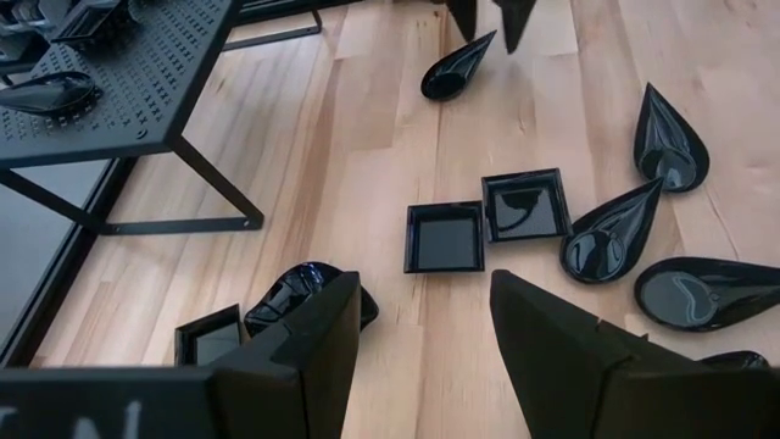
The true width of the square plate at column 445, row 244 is 6.1 cm.
